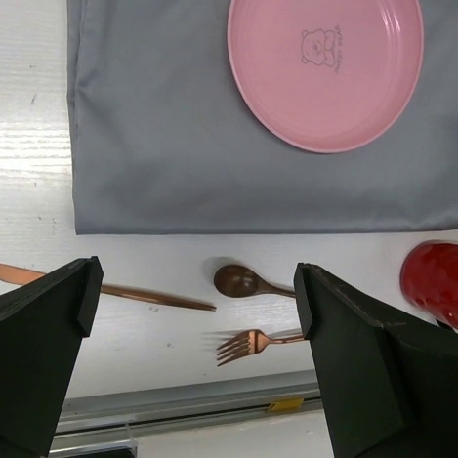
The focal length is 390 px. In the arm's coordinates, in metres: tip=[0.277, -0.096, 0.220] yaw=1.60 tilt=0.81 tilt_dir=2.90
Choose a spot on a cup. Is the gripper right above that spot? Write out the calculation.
Cup: at (452, 271)
Spot straight below the gripper: (143, 221)
Gap right in the image ≈ 0.294 m
Gap up in the image ≈ -0.051 m
Image right, in the arm's axes = (cos(yaw), sin(yaw)) = (cos(1.60), sin(1.60)) = (-0.029, 1.000)
Image up, in the arm's axes = (-sin(yaw), cos(yaw)) = (-1.000, -0.029)
Move = gap right × image right + gap up × image up = 0.294 × (-0.029, 1.000) + (-0.051) × (-1.000, -0.029) = (0.042, 0.295) m
New position = tip + move = (0.277, -0.096) + (0.042, 0.295) = (0.319, 0.199) m
Length of the move = √(0.042² + 0.295²) = 0.298 m
Lined up (within 0.02 m)? 0.298 ≥ 0.02, so no
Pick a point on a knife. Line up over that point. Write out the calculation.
Knife: at (12, 274)
Spot straight below the gripper: (143, 221)
Gap right in the image ≈ -0.113 m
Gap up in the image ≈ -0.045 m
Image right, in the arm's axes = (cos(yaw), sin(yaw)) = (cos(1.60), sin(1.60)) = (-0.029, 1.000)
Image up, in the arm's axes = (-sin(yaw), cos(yaw)) = (-1.000, -0.029)
Move = gap right × image right + gap up × image up = -0.113 × (-0.029, 1.000) + (-0.045) × (-1.000, -0.029) = (0.048, -0.112) m
New position = tip + move = (0.277, -0.096) + (0.048, -0.112) = (0.325, -0.208) m
Length of the move = √(0.048² + (-0.112)²) = 0.122 m
Lined up to begin with (within 0.02 m)? 0.122 ≥ 0.02, so no
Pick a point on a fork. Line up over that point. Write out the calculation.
Fork: at (248, 343)
Spot straight below the gripper: (143, 221)
Gap right in the image ≈ 0.106 m
Gap up in the image ≈ -0.129 m
Image right, in the arm's axes = (cos(yaw), sin(yaw)) = (cos(1.60), sin(1.60)) = (-0.029, 1.000)
Image up, in the arm's axes = (-sin(yaw), cos(yaw)) = (-1.000, -0.029)
Move = gap right × image right + gap up × image up = 0.106 × (-0.029, 1.000) + (-0.129) × (-1.000, -0.029) = (0.126, 0.110) m
New position = tip + move = (0.277, -0.096) + (0.126, 0.110) = (0.403, 0.014) m
Length of the move = √(0.126² + 0.110²) = 0.167 m
Lined up to begin with (within 0.02 m)? 0.167 ≥ 0.02, so no
